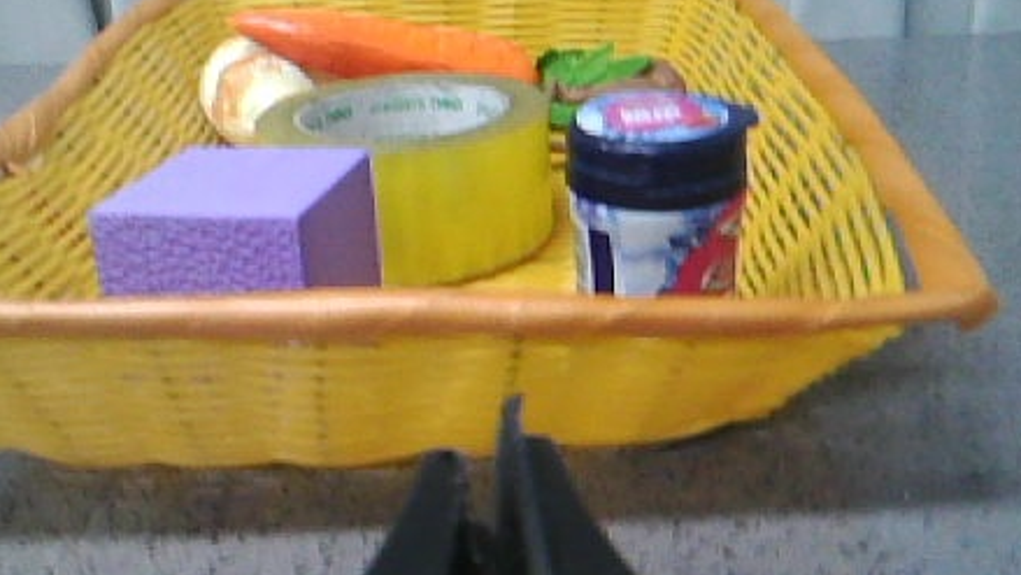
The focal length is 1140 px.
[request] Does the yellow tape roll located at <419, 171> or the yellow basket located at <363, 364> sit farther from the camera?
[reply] yellow tape roll
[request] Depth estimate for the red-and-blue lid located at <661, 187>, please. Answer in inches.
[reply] 11.1
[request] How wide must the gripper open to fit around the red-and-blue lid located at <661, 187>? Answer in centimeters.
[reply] 4.4
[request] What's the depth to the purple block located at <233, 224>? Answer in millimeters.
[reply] 293
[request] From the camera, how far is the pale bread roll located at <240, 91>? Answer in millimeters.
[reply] 500
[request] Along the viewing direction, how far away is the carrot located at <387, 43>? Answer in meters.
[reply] 0.513
